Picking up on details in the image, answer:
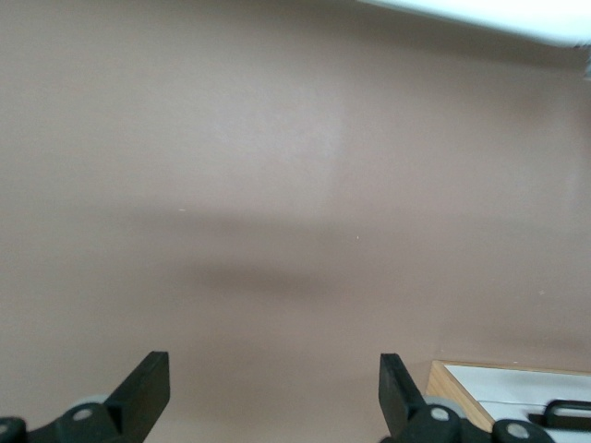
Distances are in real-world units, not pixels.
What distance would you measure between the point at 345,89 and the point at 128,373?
1.834ft

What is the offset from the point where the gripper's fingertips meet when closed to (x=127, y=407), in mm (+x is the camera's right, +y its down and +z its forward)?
(-45, -3, -48)

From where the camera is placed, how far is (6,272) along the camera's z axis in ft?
1.714

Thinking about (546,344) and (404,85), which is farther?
(546,344)

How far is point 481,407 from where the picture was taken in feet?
1.674

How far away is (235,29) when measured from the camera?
1.624 feet

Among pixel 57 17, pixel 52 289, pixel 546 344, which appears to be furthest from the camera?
pixel 546 344

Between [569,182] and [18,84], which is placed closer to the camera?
[18,84]

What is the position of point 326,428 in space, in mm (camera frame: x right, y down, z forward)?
(50, 362, 632)

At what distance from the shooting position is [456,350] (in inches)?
24.99

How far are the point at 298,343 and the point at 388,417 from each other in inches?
18.92

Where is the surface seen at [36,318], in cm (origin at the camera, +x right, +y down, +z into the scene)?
(-39.8, 14.2, 53.9)

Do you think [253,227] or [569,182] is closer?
[253,227]

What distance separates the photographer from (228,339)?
1.901ft

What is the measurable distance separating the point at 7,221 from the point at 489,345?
2.640 feet

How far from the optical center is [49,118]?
1.609 feet

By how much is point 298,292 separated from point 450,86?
397 millimetres

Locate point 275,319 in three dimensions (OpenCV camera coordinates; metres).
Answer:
(-0.037, 0.154, 0.583)

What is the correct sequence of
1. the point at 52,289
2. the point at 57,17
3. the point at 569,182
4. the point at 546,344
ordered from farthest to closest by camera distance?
1. the point at 546,344
2. the point at 569,182
3. the point at 52,289
4. the point at 57,17

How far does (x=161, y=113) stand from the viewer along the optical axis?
505mm

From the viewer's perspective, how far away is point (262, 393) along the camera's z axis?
0.603 metres

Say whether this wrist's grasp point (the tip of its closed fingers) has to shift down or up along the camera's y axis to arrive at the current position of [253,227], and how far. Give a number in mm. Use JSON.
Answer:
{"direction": "up", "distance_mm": 59}

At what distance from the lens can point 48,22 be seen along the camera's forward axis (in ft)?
1.540

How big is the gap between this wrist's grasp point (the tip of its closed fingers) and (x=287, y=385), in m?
0.490

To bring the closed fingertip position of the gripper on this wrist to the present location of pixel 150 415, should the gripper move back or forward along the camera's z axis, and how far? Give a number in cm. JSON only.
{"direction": "back", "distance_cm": 3.1}

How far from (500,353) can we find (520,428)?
25.92 inches

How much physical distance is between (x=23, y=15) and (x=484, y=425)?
0.825 metres
